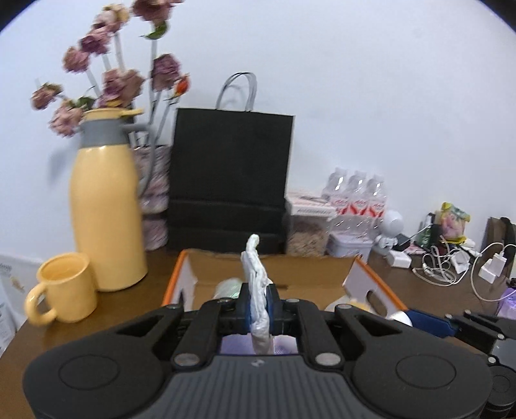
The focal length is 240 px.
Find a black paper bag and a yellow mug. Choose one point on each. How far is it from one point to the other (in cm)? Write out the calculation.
Black paper bag: pixel (229, 180), depth ≈ 49.3 cm
Yellow mug: pixel (63, 288), depth ≈ 25.1 cm
Offset in the image plane ≈ 28.9 cm
Depth offset = 49.3 − 25.1 = 24.2 cm
Total distance = √(offset in the image plane² + depth offset²) = √(28.9² + 24.2²) = 37.7 cm
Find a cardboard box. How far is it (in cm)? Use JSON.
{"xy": [306, 269], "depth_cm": 44.0}
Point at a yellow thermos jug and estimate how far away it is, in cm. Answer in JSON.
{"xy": [105, 206], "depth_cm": 32.1}
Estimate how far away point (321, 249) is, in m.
0.563
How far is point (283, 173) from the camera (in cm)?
48.7
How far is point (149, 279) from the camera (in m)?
0.425
